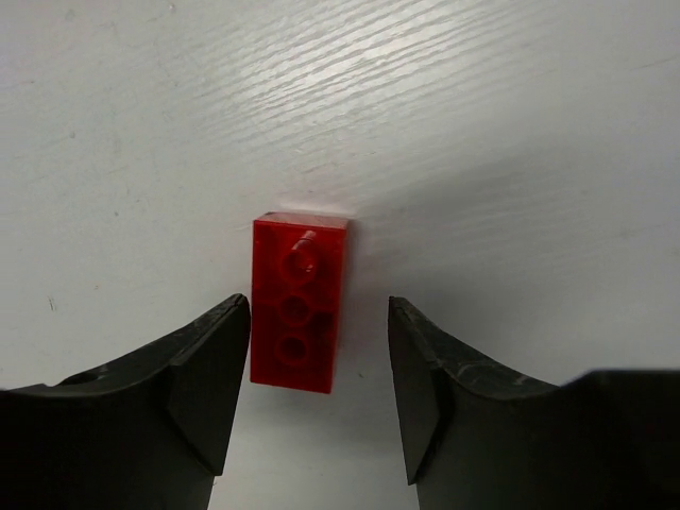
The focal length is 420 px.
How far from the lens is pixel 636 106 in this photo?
0.136 m

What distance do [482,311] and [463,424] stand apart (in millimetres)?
107

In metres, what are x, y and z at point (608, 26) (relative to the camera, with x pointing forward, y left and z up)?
(0.131, -0.088, 0.074)

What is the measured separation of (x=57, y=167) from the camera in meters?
0.172

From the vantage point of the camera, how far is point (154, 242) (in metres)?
0.175

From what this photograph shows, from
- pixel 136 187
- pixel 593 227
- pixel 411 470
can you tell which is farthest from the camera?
pixel 136 187

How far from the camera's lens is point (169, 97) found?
15.7 centimetres

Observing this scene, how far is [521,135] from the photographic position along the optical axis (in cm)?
14.3

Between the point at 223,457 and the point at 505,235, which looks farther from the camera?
the point at 505,235

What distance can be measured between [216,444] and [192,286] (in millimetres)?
81

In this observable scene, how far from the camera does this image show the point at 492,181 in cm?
14.9

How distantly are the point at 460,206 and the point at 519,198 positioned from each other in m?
0.021

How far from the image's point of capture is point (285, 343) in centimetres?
15.6

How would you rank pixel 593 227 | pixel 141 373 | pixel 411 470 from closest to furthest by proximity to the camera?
pixel 141 373, pixel 411 470, pixel 593 227

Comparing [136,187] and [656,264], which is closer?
[656,264]

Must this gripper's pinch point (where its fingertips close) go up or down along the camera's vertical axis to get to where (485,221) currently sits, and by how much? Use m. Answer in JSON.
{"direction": "up", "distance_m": 0.031}

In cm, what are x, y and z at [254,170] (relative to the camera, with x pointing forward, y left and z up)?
(16.0, 3.0, 3.4)

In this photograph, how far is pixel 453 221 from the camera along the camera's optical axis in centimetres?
15.5

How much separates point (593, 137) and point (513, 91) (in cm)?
3.1

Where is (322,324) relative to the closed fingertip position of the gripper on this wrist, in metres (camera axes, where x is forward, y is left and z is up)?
(0.002, -0.002, -0.007)

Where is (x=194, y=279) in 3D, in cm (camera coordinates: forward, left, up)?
(17.7, 5.8, -0.9)

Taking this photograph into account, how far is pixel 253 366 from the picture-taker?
159 mm

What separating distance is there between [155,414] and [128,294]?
0.405 feet

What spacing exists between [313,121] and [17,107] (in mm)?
122

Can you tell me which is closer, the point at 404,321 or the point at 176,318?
the point at 404,321

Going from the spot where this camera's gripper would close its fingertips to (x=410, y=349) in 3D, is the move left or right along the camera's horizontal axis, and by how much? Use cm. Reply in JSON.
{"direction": "right", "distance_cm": 2.5}

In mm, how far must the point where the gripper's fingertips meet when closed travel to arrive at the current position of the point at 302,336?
13
